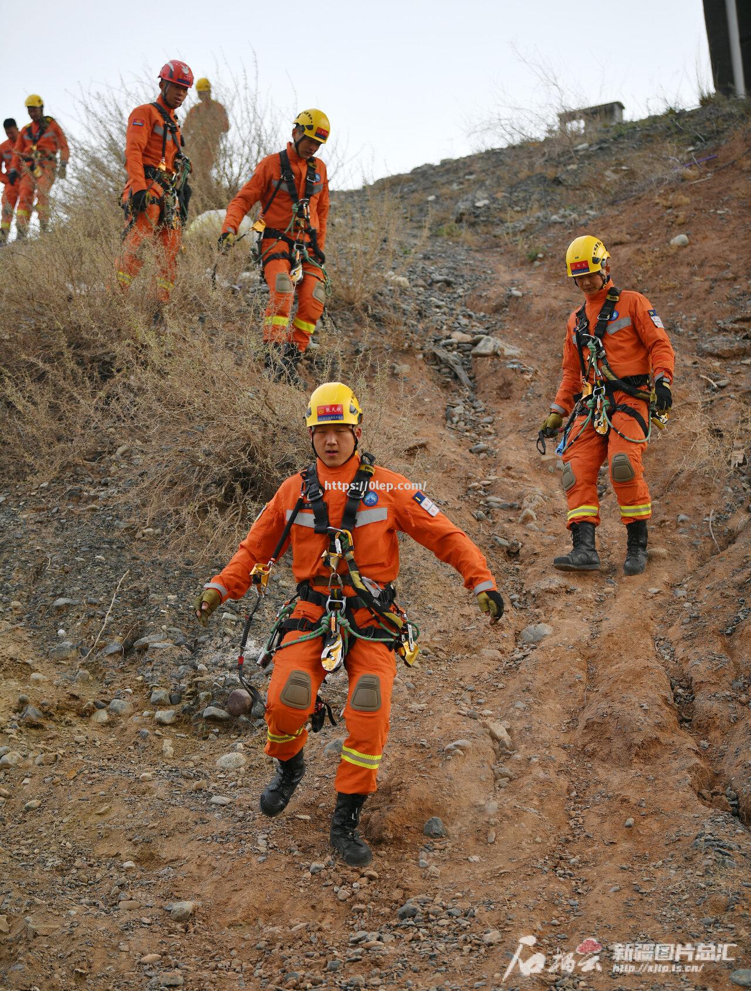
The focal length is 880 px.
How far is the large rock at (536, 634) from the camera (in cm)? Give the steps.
Endpoints: (519, 636), (553, 630)
Physical span ≈ 21.5 cm
Span in the image = sqrt((553 - 519)^2 + (636 - 630)^2) = 35 px
Depth = focal length * physical span / span in the image = 880 * 21.5 / 35 = 540.6 cm
